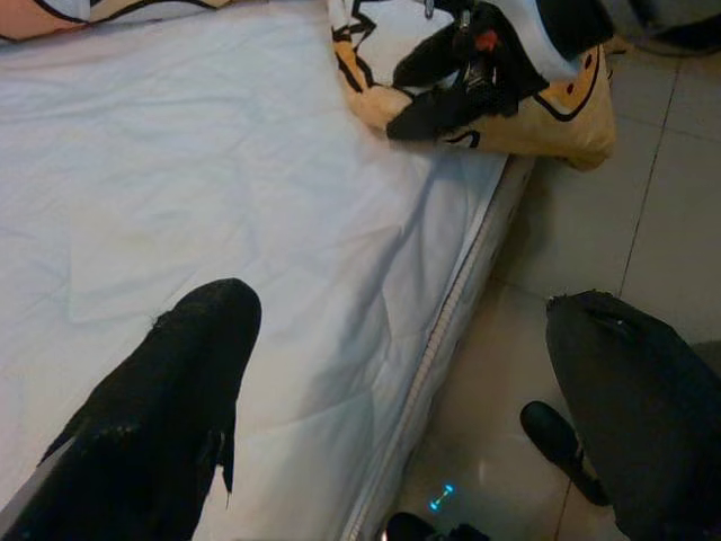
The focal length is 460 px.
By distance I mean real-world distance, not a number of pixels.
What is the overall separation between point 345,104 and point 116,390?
0.305 meters

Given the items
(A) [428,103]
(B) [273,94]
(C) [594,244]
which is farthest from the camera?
(C) [594,244]

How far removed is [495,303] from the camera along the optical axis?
0.893 m

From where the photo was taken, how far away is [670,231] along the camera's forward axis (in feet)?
3.063

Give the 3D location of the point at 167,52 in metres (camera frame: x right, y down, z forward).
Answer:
(-0.161, -0.178, 0.371)

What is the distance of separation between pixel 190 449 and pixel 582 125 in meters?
0.432

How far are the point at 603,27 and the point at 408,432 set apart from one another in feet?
0.950

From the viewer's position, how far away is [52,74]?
366mm

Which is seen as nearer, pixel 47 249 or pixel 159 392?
pixel 159 392

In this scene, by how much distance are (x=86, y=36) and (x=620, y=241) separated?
94.3cm

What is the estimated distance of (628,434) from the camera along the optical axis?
0.234 ft

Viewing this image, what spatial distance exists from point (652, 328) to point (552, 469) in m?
0.819

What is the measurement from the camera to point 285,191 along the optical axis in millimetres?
306

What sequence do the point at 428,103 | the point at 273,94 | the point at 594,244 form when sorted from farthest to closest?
the point at 594,244 → the point at 273,94 → the point at 428,103

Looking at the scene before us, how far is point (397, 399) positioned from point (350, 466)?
0.180 ft

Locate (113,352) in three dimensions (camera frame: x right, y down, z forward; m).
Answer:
(-0.143, 0.046, 0.259)

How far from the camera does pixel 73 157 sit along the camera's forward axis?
326mm

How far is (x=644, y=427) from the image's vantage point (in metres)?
0.068

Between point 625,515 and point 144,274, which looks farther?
point 144,274

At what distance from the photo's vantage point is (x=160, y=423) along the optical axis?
60 millimetres

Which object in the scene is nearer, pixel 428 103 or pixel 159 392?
pixel 159 392

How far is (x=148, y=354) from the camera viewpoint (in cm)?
6.9

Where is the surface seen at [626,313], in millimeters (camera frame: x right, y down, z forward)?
(47, 8, 82)
